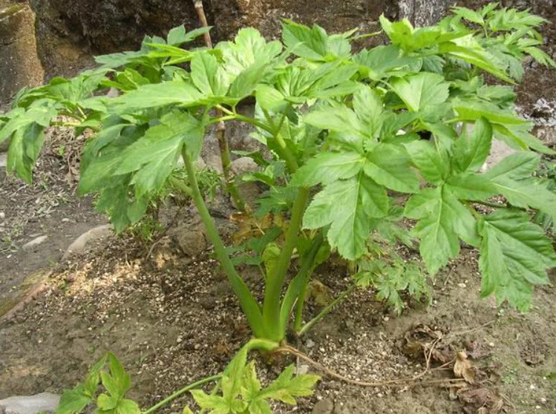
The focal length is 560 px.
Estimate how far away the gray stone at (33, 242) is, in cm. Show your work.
Opposite edges: (22, 247), (47, 236)
True span ≈ 18.7 cm
Apparent span = √((47 − 22)² + (247 − 236)²) = 27 px
Distance from the camera = focal length × true span / apparent span = 560 × 18.7 / 27 = 387.9 cm
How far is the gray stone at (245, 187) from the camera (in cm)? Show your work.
Opposite edges: (242, 156), (255, 206)
True span ≈ 28.5 cm
Apparent span = √((255 − 242)² + (206 − 156)²) = 52 px
Distance from the camera = focal length × true span / apparent span = 560 × 28.5 / 52 = 306.9 cm
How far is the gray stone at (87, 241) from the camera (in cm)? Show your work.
Opposite edges: (61, 257), (111, 228)
True span ≈ 32.8 cm
Apparent span = √((111 − 61)² + (257 − 228)²) = 58 px
Distance from the camera = focal length × true span / apparent span = 560 × 32.8 / 58 = 316.7 cm
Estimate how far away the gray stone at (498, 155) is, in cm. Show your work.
Opposite edges: (481, 170), (515, 149)
True span ≈ 25.9 cm
Apparent span = √((515 − 481)² + (170 − 149)²) = 40 px
Distance from the camera = focal length × true span / apparent span = 560 × 25.9 / 40 = 362.6 cm
